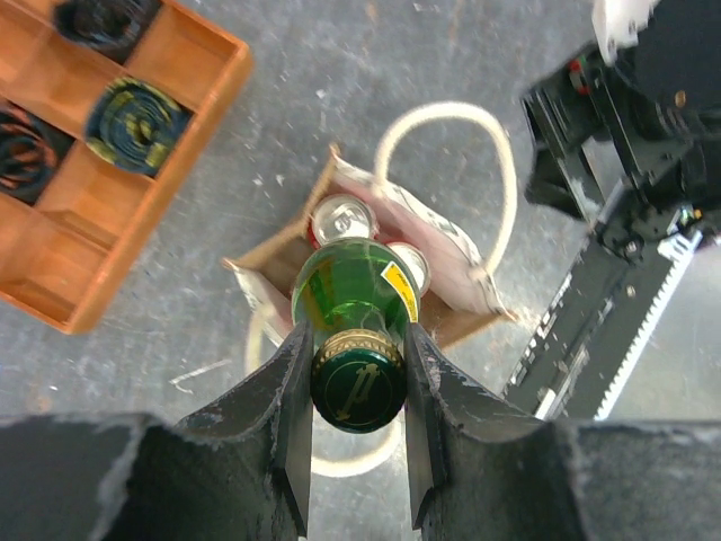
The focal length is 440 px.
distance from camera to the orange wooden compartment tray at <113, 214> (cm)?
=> ~47.6 cm
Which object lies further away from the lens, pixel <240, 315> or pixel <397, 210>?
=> pixel <240, 315>
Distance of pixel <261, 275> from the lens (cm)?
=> ~45.8 cm
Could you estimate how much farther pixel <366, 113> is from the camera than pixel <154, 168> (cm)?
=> ~8.4 cm
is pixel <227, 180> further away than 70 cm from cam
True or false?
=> false
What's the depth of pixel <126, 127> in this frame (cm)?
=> ~44.7 cm
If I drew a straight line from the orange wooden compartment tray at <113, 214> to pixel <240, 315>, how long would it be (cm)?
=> ~17.6 cm
